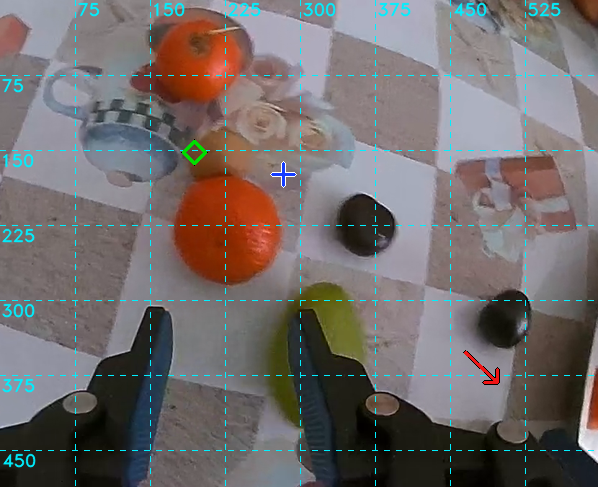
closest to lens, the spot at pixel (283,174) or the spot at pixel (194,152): spot at pixel (194,152)
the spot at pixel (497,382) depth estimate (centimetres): 21.2
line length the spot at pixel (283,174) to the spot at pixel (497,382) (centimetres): 15.6
